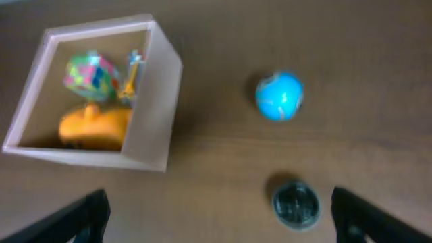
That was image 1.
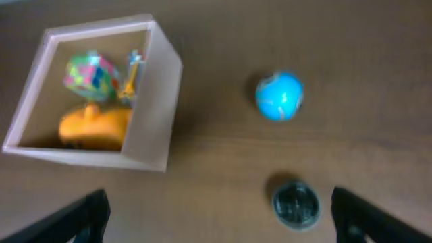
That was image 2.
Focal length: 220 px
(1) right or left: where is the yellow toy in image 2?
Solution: left
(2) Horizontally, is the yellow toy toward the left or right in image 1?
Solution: left
